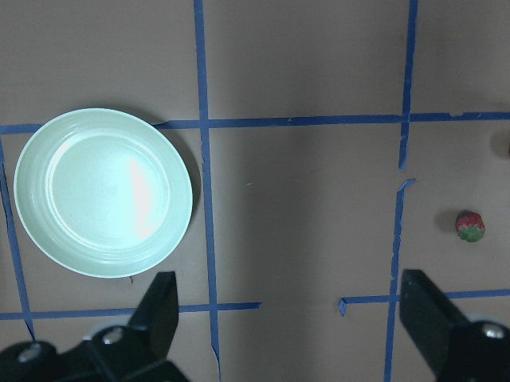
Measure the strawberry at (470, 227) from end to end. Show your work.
Real span: about 3.8 cm
Opposite edges: (470, 212), (470, 242)
Span in pixels = 242 - 212 = 30 px
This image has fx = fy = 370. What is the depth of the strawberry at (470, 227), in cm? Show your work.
Depth = focal length * real span / span in pixels = 370 * 3.8 / 30 = 46.9 cm
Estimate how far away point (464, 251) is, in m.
0.49
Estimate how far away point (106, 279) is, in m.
0.47
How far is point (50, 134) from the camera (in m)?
0.41
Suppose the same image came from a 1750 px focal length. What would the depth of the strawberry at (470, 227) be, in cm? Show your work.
Depth = focal length * real span / span in pixels = 1750 * 3.8 / 30 = 221.7 cm
